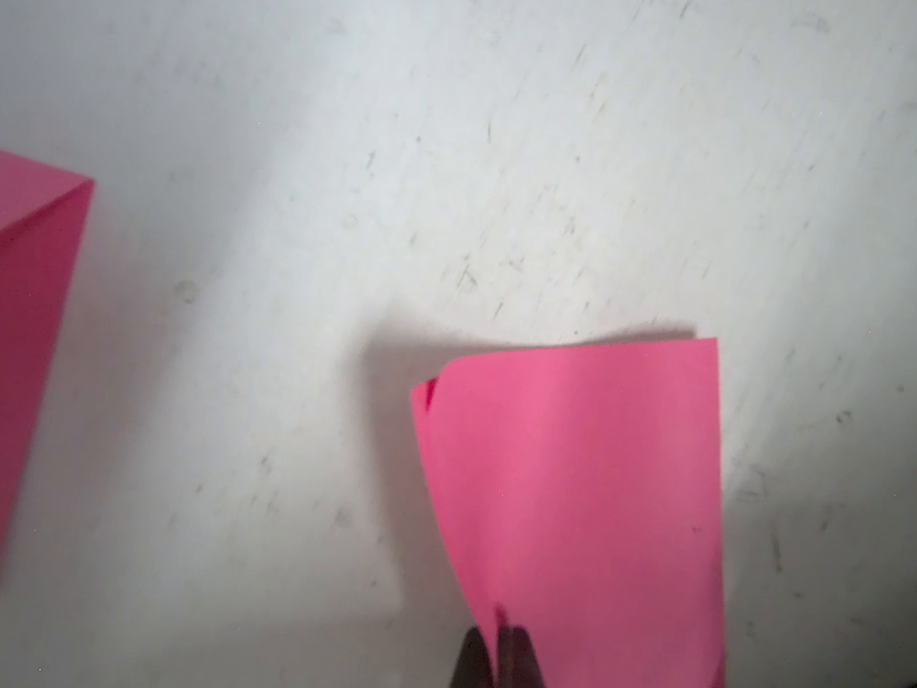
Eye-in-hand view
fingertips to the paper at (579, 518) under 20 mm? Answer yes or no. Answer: No
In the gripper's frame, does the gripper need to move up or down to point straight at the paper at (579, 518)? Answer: Up
